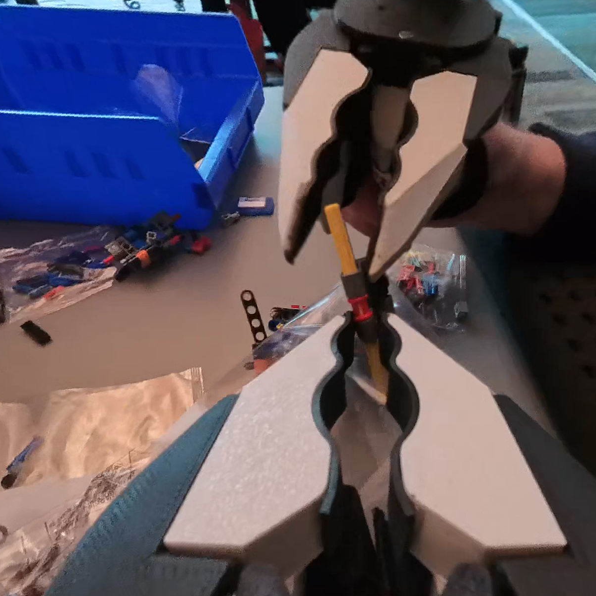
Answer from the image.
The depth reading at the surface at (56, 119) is 13.2 in.
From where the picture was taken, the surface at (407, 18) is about 7.5 in away.
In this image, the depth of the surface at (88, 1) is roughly 132.4 in.
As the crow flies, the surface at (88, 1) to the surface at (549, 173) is 153.4 in.
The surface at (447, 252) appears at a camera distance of 13.5 in.
